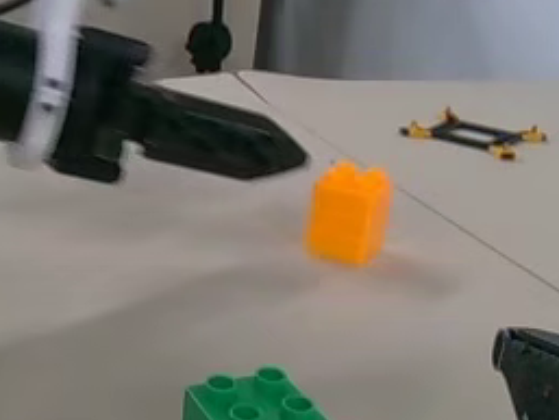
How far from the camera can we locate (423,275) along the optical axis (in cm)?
43.4

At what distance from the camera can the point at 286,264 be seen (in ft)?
1.39

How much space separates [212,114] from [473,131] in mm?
398

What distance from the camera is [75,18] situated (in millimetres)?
330

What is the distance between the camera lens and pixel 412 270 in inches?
17.13

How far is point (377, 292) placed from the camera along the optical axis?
1.338ft

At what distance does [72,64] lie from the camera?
327 mm

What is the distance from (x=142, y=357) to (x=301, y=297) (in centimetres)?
9.4

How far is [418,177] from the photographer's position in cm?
57.9

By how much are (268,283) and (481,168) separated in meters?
0.27

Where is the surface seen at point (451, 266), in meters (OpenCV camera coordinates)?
(0.086, 0.029, 0.448)

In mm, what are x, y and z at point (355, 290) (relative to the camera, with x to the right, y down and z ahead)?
(35, 38, 407)

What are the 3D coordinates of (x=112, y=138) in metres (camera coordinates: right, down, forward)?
(-0.068, -0.029, 0.345)

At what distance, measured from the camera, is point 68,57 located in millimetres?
323

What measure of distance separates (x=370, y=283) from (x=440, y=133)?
293mm

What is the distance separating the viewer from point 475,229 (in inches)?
19.83
